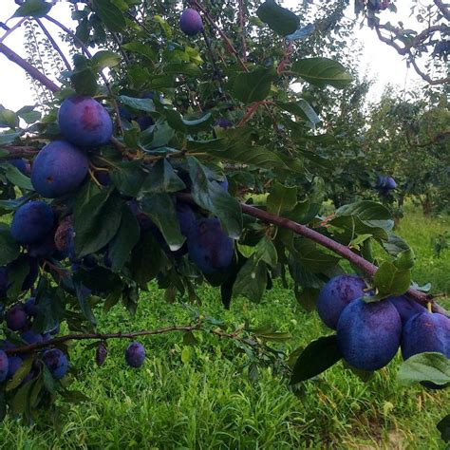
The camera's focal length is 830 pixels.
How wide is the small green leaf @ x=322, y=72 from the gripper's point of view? I'd estimate 2.6 cm.
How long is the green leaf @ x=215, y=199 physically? It comes to about 6.9 cm.
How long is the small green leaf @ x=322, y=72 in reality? About 5.4 cm, I think.
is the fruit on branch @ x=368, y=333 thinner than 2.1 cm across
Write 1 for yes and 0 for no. 0
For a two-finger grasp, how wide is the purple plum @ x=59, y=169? The purple plum @ x=59, y=169: about 4.2 cm.
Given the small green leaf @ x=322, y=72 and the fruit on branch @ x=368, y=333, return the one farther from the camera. That's the small green leaf.
